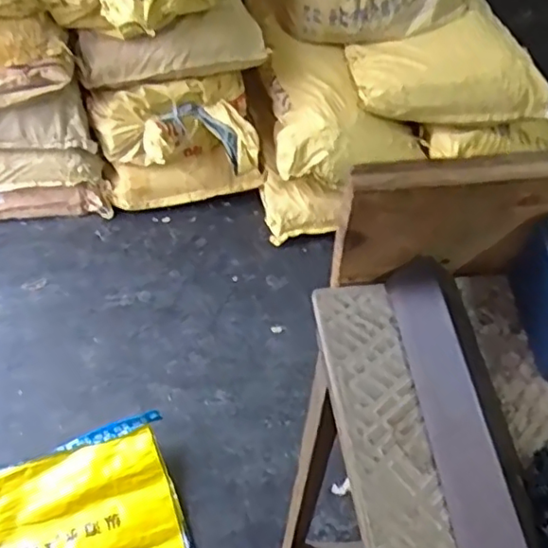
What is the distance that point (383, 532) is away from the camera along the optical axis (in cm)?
32.7

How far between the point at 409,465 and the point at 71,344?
116.4 cm

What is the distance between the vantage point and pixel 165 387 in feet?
4.313

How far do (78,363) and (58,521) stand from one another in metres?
0.371

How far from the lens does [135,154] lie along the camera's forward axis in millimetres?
1545

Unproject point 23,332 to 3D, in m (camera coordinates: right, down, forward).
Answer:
(-0.611, 0.145, 1.422)

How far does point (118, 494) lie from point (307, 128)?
0.923 meters

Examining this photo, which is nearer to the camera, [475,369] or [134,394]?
[475,369]

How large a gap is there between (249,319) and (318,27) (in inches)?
28.91

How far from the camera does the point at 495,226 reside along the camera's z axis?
413 millimetres

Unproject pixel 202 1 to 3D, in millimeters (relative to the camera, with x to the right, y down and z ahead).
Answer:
(-157, -575, 1332)

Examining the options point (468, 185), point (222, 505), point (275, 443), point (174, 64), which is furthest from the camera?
point (174, 64)

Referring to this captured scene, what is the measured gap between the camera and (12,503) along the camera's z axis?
43.77 inches

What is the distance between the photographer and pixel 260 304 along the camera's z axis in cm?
148.9

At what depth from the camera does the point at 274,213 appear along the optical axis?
156.0 cm

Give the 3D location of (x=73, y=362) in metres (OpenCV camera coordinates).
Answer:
(-0.462, 0.204, 1.344)

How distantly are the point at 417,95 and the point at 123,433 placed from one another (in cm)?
103.1

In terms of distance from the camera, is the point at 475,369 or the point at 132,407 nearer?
the point at 475,369

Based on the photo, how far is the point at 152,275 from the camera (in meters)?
1.516

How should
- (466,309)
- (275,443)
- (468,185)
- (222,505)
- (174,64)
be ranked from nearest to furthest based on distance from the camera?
1. (468,185)
2. (466,309)
3. (222,505)
4. (275,443)
5. (174,64)

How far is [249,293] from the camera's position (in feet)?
4.984

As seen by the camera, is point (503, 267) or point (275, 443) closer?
point (503, 267)

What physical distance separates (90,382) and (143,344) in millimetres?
158
